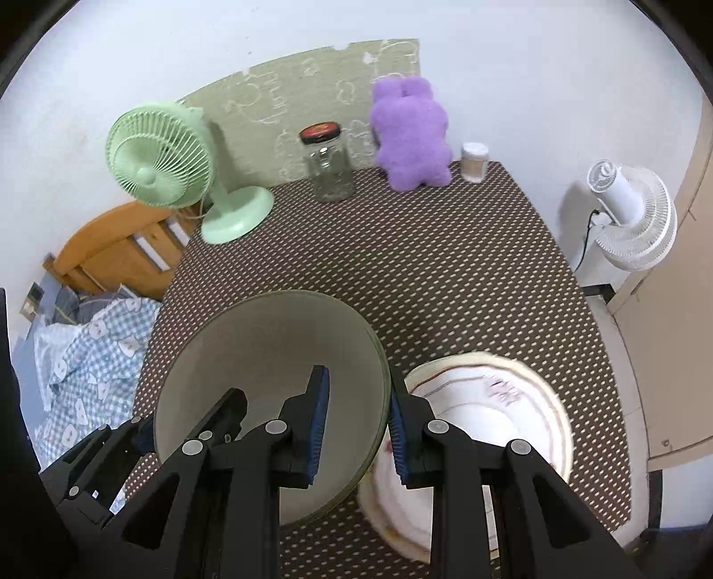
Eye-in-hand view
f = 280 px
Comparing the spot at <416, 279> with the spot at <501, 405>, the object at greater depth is the spot at <416, 279>.
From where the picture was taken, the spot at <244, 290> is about 402 millimetres away.
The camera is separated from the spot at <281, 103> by 411 millimetres.
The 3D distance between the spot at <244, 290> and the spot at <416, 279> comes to 257 millimetres.
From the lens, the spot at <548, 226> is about 663 millimetres away.
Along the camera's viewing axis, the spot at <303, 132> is 390 millimetres out.
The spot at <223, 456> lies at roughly 66 millimetres from the camera.
